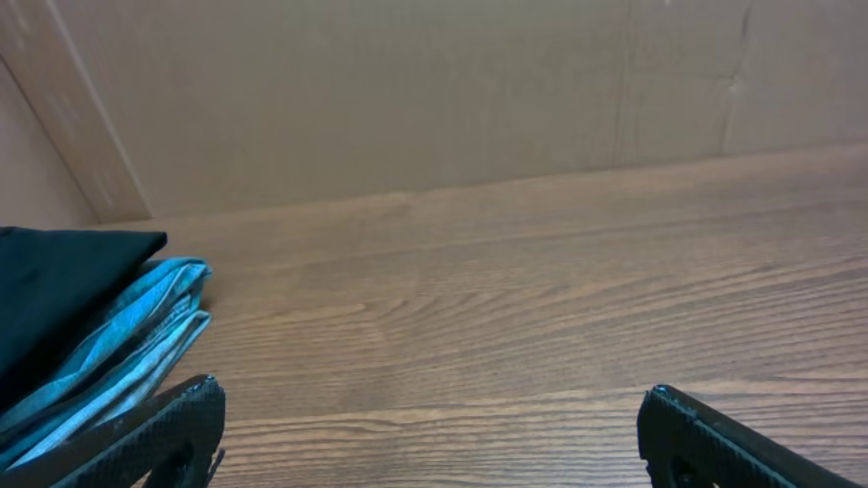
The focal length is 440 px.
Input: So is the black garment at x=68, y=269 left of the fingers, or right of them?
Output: left
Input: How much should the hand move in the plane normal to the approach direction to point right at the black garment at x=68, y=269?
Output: left: 272 millimetres, then down: 86 millimetres
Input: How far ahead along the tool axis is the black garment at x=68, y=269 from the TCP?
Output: ~211 millimetres
